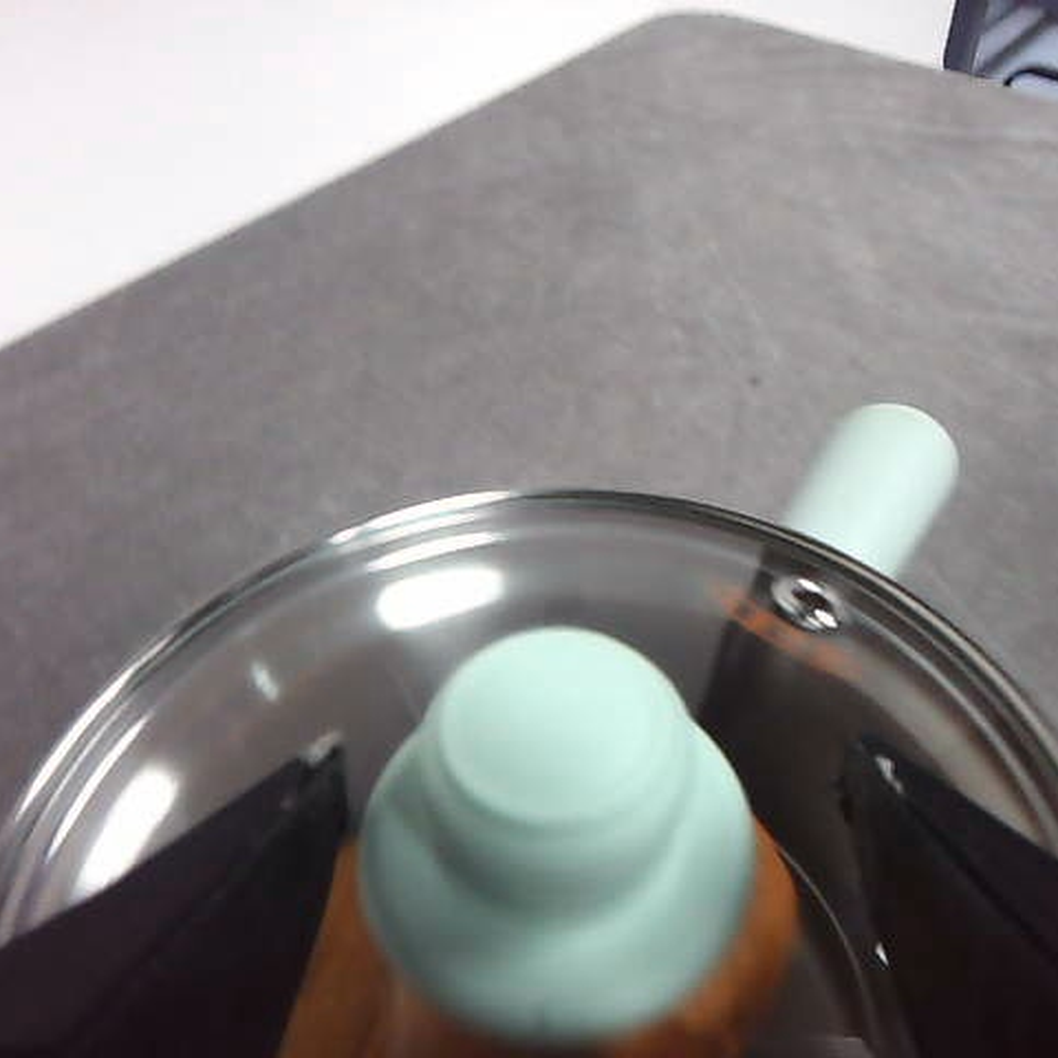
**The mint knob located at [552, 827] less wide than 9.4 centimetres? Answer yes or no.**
Yes

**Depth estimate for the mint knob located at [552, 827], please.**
10.4 centimetres

